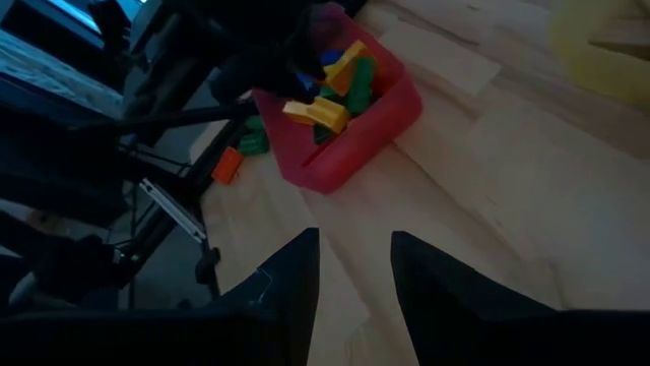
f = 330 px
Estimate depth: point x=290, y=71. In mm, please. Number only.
354
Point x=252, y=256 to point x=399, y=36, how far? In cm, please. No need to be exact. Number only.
38
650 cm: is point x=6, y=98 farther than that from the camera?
No
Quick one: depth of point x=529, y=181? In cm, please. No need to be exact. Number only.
29
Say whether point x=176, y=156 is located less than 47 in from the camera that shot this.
Yes
